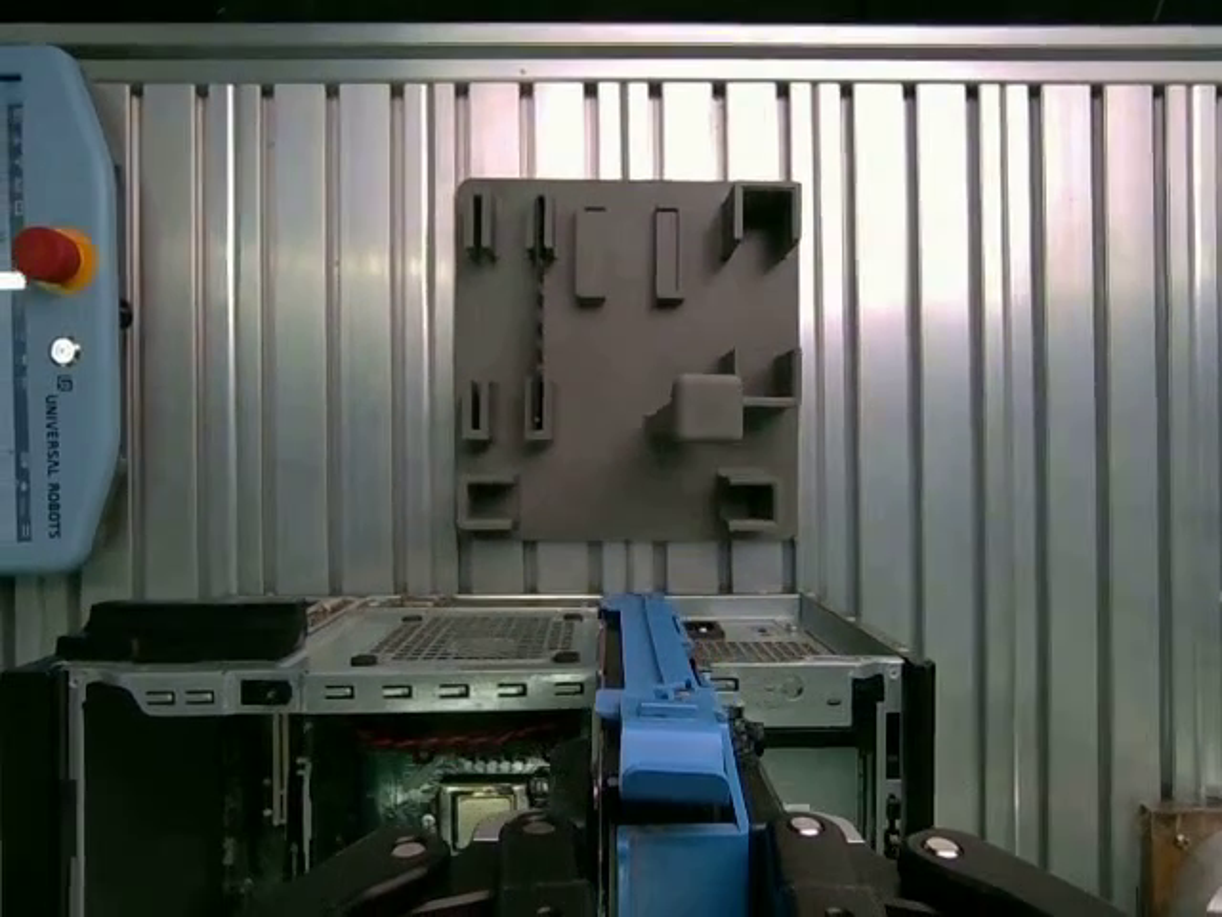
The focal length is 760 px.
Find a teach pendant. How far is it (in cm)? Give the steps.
Location: (58, 308)
Endpoints: (71, 58), (71, 574)
Apparent size = 574 - 58 = 516 px
Physical size ≈ 28.7 cm
Distance from the camera = focal length × physical size / apparent size = 760 × 28.7 / 516 = 42.3 cm
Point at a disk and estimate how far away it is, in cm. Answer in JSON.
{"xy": [653, 709], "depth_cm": 14.7}
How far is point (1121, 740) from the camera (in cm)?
46.8
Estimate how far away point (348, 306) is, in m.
0.457
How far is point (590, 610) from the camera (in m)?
0.403
